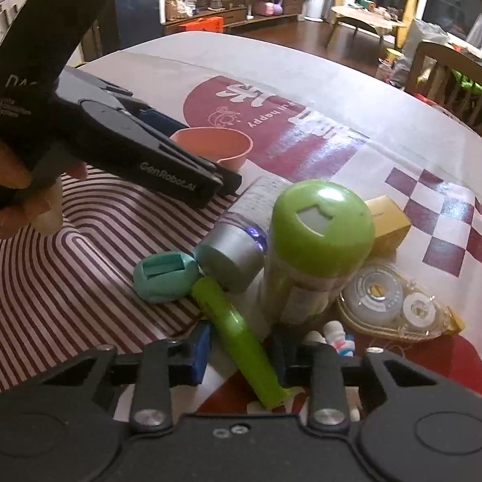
- How much is the width of the green lid at (x=323, y=228)?
- 4.1 cm.
- What is the depth value of the green lid at (x=323, y=228)?
- 10.9 cm.
